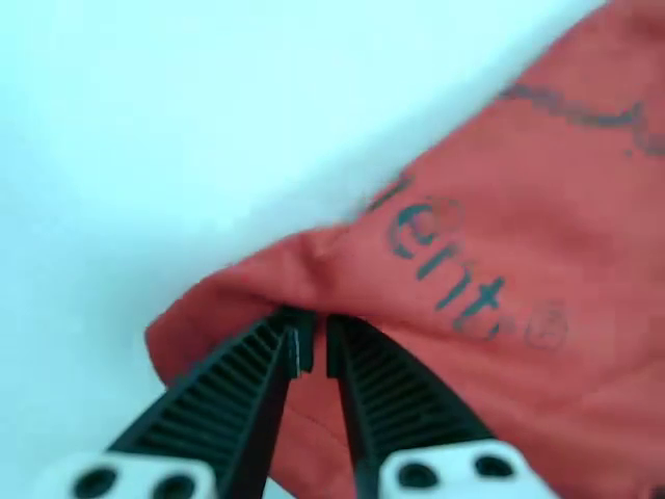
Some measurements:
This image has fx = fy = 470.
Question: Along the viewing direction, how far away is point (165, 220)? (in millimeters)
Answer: 128 mm

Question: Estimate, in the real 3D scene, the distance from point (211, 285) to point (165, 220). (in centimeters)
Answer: 2.2 cm

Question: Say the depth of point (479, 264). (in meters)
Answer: 0.133 m

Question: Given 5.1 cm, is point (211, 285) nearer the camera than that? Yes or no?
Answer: No

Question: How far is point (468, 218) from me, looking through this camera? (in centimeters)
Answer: 12.9 cm

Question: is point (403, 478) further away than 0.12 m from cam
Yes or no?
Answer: No

